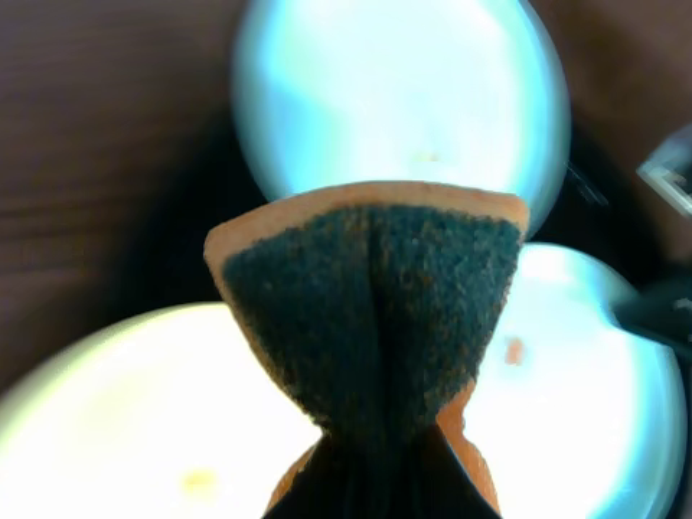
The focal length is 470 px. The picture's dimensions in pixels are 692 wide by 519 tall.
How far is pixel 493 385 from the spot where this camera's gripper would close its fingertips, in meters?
0.20

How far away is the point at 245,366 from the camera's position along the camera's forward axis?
0.750 ft

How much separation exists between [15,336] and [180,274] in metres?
0.07

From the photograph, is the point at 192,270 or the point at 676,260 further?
the point at 676,260

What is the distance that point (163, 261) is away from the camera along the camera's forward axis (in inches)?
9.10

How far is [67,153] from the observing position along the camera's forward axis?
0.23 metres

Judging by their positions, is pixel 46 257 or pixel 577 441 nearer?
pixel 46 257

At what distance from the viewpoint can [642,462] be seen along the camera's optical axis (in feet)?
0.97

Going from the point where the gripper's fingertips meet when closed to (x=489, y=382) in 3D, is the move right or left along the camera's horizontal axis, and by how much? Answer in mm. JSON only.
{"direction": "right", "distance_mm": 79}

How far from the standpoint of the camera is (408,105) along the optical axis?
0.879 feet

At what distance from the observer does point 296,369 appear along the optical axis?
76mm

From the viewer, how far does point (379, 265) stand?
0.07m

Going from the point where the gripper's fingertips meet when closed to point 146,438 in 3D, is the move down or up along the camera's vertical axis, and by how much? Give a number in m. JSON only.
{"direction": "down", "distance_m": 0.046}

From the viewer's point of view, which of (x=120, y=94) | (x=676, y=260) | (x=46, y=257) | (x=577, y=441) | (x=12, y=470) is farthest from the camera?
(x=676, y=260)

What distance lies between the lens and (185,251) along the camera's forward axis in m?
0.24

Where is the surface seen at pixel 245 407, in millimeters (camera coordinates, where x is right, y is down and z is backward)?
(-47, 71, -228)

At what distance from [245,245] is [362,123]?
7.79 inches

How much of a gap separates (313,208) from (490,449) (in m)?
0.24

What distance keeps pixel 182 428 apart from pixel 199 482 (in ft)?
0.09

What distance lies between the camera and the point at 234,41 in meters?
0.27

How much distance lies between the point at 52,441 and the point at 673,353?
37.4 cm

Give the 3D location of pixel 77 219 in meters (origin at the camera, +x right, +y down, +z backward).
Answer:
(-0.126, -0.019, -0.230)

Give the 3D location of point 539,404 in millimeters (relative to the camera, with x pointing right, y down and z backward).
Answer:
(120, 89, -279)

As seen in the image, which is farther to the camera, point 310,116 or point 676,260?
point 676,260

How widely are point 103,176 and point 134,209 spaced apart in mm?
22

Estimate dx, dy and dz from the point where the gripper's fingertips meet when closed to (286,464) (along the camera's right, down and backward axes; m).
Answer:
(-0.035, 0.066, -0.135)

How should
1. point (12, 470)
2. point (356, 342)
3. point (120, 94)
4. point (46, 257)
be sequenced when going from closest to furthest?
1. point (356, 342)
2. point (12, 470)
3. point (46, 257)
4. point (120, 94)
